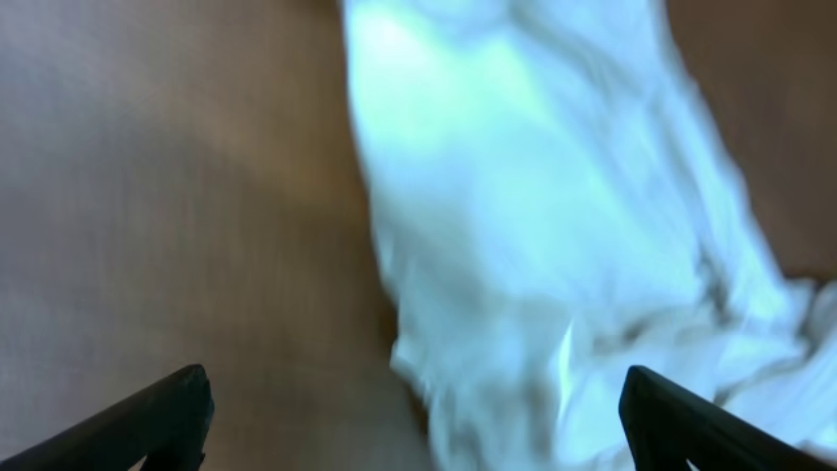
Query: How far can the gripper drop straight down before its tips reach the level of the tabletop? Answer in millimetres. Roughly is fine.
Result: roughly 98 millimeters
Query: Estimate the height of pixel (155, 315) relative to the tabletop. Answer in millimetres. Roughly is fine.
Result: roughly 0 millimeters
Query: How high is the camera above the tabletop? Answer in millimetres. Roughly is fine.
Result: roughly 181 millimeters
